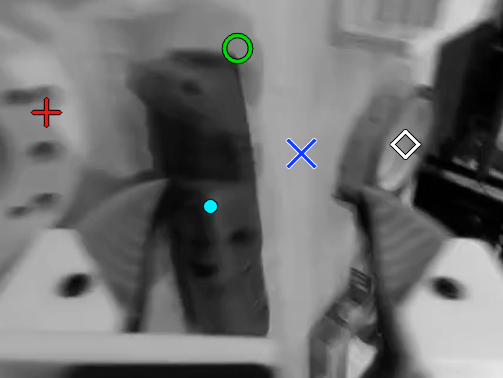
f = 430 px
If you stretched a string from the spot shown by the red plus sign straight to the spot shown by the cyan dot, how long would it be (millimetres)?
72
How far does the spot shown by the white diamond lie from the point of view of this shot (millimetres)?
382
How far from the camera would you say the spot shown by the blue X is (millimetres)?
298
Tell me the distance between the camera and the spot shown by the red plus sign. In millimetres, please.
139
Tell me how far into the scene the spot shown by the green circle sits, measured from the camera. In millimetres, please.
215
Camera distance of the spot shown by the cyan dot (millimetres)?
180
